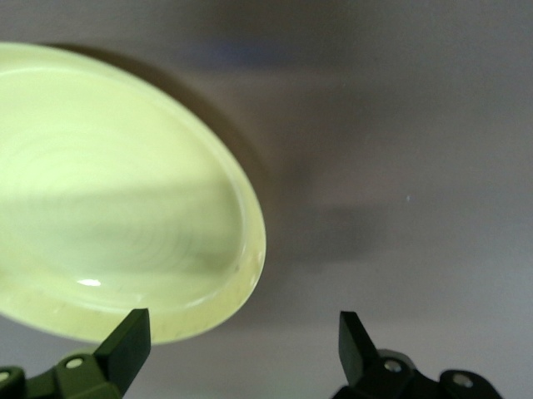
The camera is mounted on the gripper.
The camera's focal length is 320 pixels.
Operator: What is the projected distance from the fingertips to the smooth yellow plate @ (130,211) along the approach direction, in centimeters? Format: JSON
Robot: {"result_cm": 1.9}
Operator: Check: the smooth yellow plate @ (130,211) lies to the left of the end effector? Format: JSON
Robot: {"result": true}
